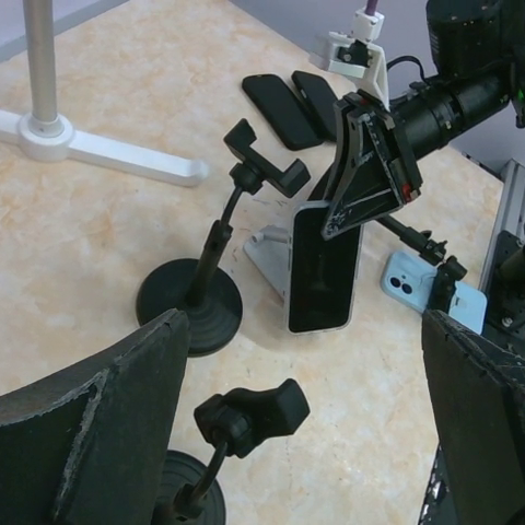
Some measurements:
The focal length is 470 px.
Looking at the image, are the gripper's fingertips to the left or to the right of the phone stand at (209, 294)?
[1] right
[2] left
1
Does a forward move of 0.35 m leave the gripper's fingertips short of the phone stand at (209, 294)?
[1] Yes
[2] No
2
